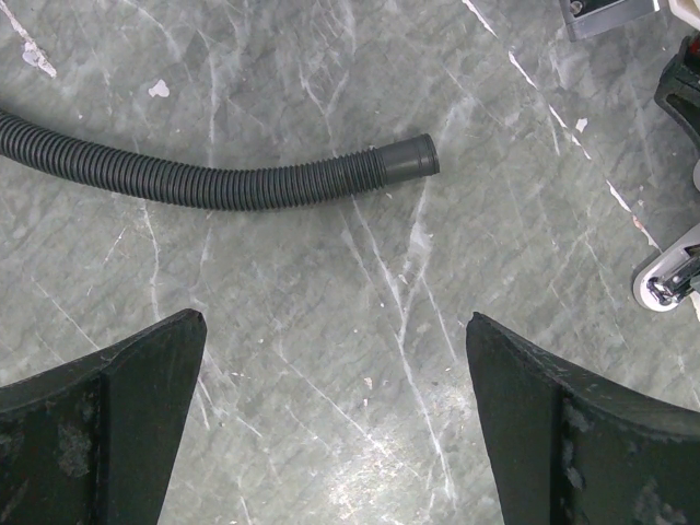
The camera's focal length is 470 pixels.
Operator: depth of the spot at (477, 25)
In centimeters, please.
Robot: 28.7
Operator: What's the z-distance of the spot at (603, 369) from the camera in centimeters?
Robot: 29.3
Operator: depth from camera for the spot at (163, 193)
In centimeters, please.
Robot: 27.1
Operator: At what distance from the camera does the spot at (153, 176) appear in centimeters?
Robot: 26.9
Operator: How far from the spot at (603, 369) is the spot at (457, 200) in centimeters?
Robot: 14.0
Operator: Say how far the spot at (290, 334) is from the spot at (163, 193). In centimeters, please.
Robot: 11.2
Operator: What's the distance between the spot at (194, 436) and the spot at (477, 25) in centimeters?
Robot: 31.1
